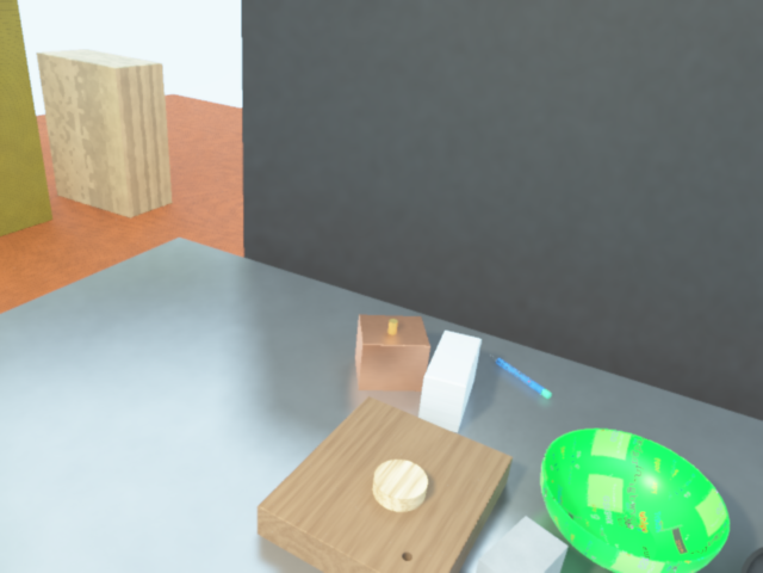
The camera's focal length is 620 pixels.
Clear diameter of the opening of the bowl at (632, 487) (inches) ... 5.6
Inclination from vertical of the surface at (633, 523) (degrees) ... 89
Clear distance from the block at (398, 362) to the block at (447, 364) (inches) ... 0.3
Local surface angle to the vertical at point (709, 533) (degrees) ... 27
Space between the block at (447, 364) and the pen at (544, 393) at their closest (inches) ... 2.0
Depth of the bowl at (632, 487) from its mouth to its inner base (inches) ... 2.1
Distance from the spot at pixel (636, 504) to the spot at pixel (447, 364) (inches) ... 8.3
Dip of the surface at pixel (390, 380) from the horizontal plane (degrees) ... 90
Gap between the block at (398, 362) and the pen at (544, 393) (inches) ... 3.6
